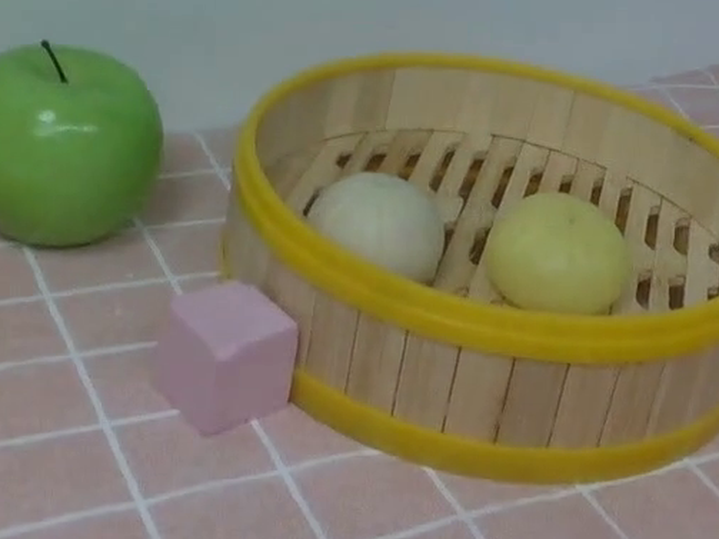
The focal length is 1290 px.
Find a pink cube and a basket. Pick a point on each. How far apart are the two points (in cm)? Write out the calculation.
Pink cube: at (227, 336), depth ~ 42.4 cm
Basket: at (508, 393), depth ~ 42.3 cm
Difference in the image plane ~ 9.4 cm
Depth difference = 42.4 - 42.3 = 0.1 cm
Straight-line distance = sqrt(difference in the image plane**2 + depth difference**2) = sqrt(9.4**2 + 0.1**2) = 9.4 cm
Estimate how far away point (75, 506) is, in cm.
38.8
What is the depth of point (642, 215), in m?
0.58
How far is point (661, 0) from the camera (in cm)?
76.9
